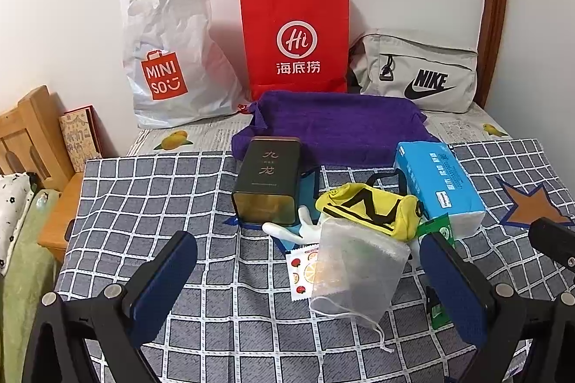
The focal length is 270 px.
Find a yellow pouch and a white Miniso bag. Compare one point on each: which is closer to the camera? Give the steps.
Yellow pouch: at (389, 213), depth: about 26.3 cm
White Miniso bag: at (182, 80), depth: about 46.3 cm
Comparison: 26.3 < 46.3
Closer to the camera: yellow pouch
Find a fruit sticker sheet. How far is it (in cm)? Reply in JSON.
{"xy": [303, 258], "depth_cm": 28.9}
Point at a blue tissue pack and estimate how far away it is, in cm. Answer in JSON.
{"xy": [438, 180], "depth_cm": 33.0}
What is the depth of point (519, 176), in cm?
41.3
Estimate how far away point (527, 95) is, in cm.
57.3
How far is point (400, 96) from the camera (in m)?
0.588
